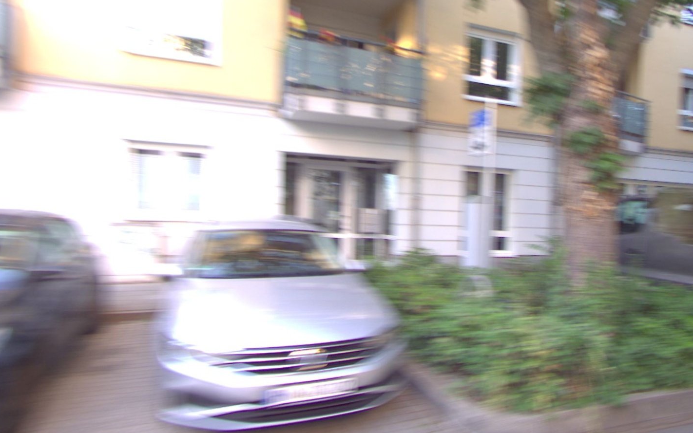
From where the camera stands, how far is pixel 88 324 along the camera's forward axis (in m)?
5.78

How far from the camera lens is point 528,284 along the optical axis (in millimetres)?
5594

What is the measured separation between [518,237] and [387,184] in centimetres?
334

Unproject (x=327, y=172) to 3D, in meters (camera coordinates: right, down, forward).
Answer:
(-0.48, -1.12, 12.81)

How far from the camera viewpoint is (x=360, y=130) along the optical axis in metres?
9.94

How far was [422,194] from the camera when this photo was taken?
10.4m

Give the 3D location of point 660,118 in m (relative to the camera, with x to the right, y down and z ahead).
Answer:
(8.45, -2.56, 12.46)

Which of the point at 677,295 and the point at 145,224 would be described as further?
the point at 145,224

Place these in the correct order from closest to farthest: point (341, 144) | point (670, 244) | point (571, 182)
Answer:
1. point (571, 182)
2. point (670, 244)
3. point (341, 144)

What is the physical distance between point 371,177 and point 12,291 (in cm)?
955

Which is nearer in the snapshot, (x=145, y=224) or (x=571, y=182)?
(x=571, y=182)

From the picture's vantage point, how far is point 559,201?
472 cm

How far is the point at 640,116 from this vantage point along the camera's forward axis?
38.2 ft

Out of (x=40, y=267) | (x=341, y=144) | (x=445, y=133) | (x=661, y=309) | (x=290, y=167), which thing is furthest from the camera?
(x=290, y=167)

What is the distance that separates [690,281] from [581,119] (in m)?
4.04

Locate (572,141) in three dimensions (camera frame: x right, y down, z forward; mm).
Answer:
(2147, -683, 4466)

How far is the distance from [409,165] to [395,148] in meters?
0.46

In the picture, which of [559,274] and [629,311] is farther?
[629,311]

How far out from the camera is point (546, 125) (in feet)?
15.2

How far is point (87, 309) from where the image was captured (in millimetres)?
5340

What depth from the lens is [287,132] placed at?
31.2 ft

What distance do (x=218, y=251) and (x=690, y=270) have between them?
6340mm

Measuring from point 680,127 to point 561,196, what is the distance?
1086cm
